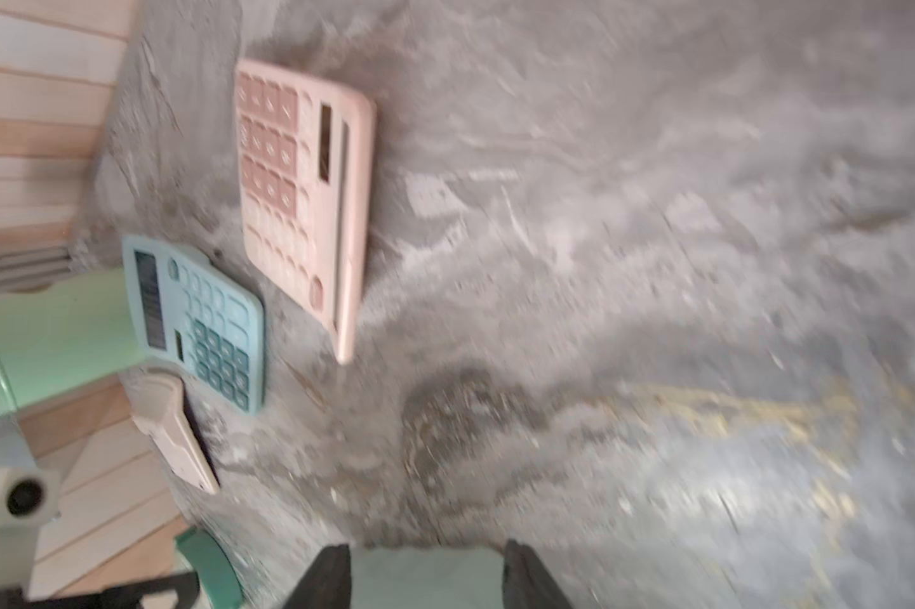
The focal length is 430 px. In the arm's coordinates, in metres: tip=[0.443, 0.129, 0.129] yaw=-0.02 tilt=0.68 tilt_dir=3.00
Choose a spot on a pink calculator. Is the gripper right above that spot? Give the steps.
Pink calculator: pixel (298, 206)
Going straight down, the gripper lands at: (606, 366)
Offset right in the picture ≈ -0.167 m
Offset up in the picture ≈ 0.051 m
Picture right, in the arm's axes = (cos(yaw), sin(yaw)) = (cos(-0.02), sin(-0.02)) = (1.000, -0.020)
Picture up, in the arm's axes = (-sin(yaw), cos(yaw)) = (0.020, 1.000)
Move = offset right × picture right + offset up × picture up = -0.167 × (1.000, -0.020) + 0.051 × (0.020, 1.000) = (-0.166, 0.054) m
New position = tip + move = (0.443, 0.129) + (-0.166, 0.054) = (0.277, 0.183) m
Length of the move = √((-0.166)² + 0.054²) = 0.175 m
Lined up (within 0.02 m)? 0.175 ≥ 0.02, so no
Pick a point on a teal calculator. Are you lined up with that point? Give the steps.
Teal calculator: pixel (200, 325)
Going straight down, the gripper lands at: (606, 366)
Offset right in the picture ≈ -0.324 m
Offset up in the picture ≈ -0.057 m (measured parallel to the ground, though from here the point appears above the landing spot)
Picture right, in the arm's axes = (cos(yaw), sin(yaw)) = (cos(-0.02), sin(-0.02)) = (1.000, -0.020)
Picture up, in the arm's axes = (-sin(yaw), cos(yaw)) = (0.020, 1.000)
Move = offset right × picture right + offset up × picture up = -0.324 × (1.000, -0.020) + (-0.057) × (0.020, 1.000) = (-0.325, -0.051) m
New position = tip + move = (0.443, 0.129) + (-0.325, -0.051) = (0.118, 0.078) m
Length of the move = √((-0.325)² + (-0.051)²) = 0.329 m
Lined up (within 0.02 m)? 0.329 ≥ 0.02, so no
